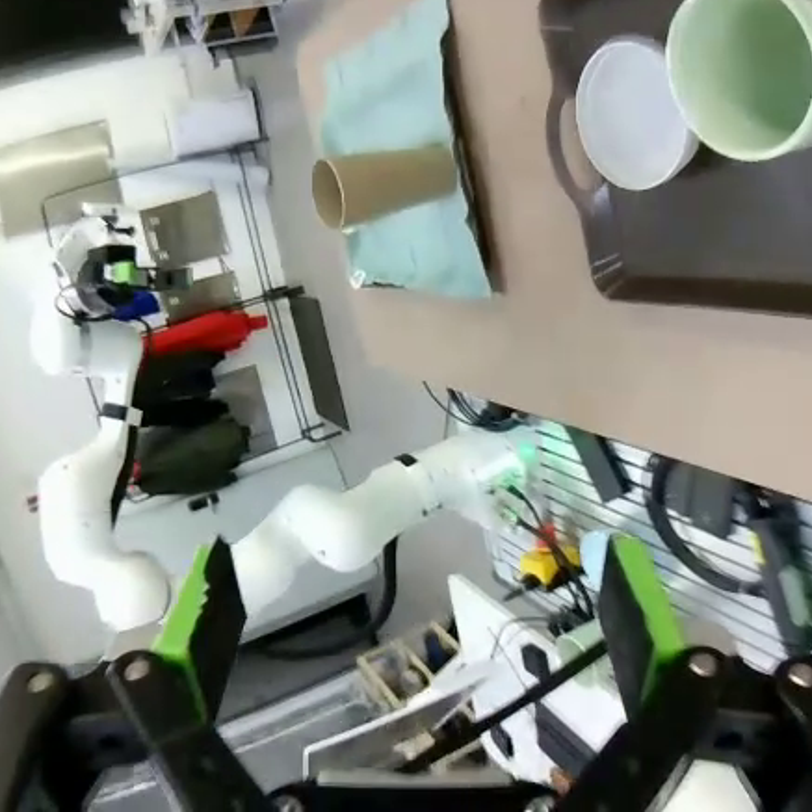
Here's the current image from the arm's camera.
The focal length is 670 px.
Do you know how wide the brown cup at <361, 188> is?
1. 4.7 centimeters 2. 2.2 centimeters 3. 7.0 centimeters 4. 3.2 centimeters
3. 7.0 centimeters

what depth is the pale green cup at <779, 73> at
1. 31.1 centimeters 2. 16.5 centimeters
1. 31.1 centimeters

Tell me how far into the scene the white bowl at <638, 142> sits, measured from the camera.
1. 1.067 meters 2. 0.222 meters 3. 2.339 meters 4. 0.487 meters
4. 0.487 meters

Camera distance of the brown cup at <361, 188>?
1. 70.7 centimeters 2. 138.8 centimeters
1. 70.7 centimeters

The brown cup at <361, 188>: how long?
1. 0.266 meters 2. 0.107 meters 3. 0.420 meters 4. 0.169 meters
4. 0.169 meters

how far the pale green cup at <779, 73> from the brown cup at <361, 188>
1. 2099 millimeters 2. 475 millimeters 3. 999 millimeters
2. 475 millimeters

